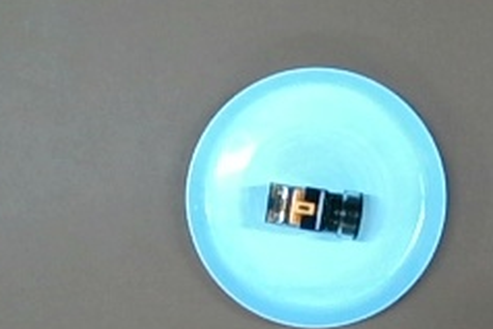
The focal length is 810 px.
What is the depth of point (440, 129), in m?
0.587
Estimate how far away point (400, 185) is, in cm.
58.3
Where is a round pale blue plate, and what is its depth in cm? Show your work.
Position in the image: (311, 127)
Opposite edges: (187, 198), (446, 198)
Size in pixels = 446 − 187 = 259 px
True size ≈ 18.6 cm
Depth = focal length × true size / size in pixels = 810 × 18.6 / 259 = 58.2 cm
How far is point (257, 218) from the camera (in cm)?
58.9
